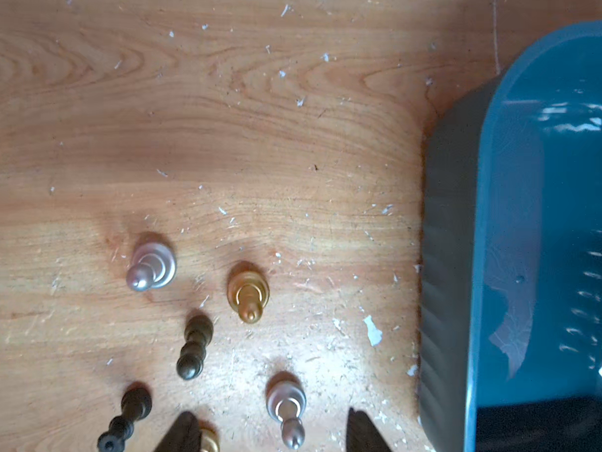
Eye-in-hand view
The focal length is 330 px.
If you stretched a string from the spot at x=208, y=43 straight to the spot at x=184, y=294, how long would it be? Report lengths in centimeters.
13.5 cm.
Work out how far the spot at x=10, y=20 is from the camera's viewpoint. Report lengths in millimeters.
163 mm.
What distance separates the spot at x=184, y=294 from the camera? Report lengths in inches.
7.7 in.
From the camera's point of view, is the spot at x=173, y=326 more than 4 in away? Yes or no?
Yes.
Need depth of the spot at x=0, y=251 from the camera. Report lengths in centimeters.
17.1 cm.
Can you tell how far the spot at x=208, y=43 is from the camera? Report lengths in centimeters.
18.4 cm.
